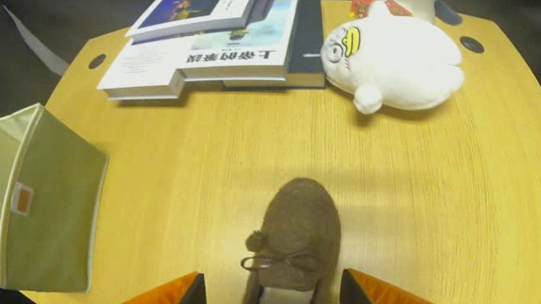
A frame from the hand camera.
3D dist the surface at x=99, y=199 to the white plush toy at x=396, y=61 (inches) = 18.9
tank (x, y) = No tank in this image
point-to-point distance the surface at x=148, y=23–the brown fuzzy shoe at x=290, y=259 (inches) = 20.3
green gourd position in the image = Green gourd not found
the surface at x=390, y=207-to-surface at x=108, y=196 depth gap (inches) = 3.3
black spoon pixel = No black spoon in view
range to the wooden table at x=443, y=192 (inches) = 11.5
